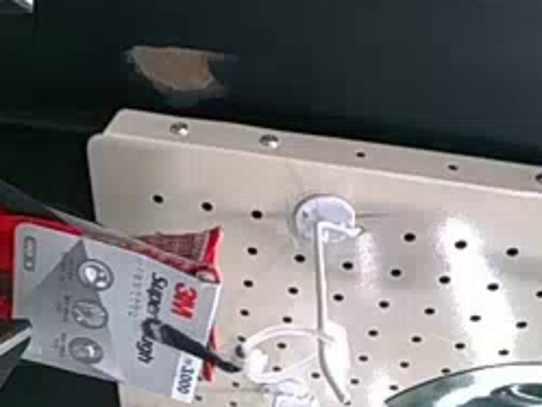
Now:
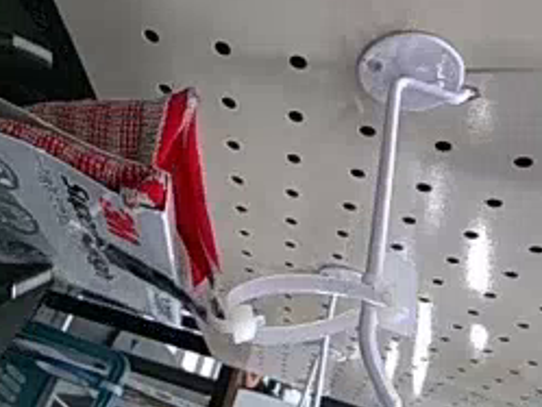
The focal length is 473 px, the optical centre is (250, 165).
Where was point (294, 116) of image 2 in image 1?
[251, 251]
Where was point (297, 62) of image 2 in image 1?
[255, 214]
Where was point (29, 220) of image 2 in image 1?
[101, 316]
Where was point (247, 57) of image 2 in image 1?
[222, 212]
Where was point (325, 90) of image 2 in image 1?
[273, 232]
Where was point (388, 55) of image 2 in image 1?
[312, 208]
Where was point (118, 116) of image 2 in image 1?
[178, 242]
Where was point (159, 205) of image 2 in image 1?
[217, 280]
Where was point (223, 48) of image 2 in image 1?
[207, 206]
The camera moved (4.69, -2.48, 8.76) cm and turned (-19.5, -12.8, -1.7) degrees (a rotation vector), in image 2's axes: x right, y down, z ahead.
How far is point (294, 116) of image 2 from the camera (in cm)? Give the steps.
Same point in image 1: (251, 251)
Lens distortion: small
With the camera's turn undone = (251, 251) rotated by (19.5, 12.8, 1.7) degrees = (359, 89)
Disparity in x = 359 - 294 = 65 px
Pixels from centre = 359 - 250 = 109 px
Depth = (focal length * move right - pixels from centre * move ahead) / disparity = (473 * 4.69 - 109 * 8.76) / 65 = (2218.37 - 954.84) / 65 = 1263.53 / 65 = 19.4 cm
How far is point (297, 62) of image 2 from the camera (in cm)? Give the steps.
Same point in image 1: (255, 214)
Lens distortion: small
With the camera's turn undone = (255, 214) rotated by (19.5, 12.8, 1.7) degrees = (366, 51)
Disparity in x = 366 - 297 = 69 px
Pixels from centre = 366 - 250 = 116 px
Depth = (focal length * move right - pixels from centre * move ahead) / disparity = (473 * 4.69 - 116 * 8.76) / 69 = (2218.37 - 1016.16) / 69 = 1202.21 / 69 = 17.4 cm
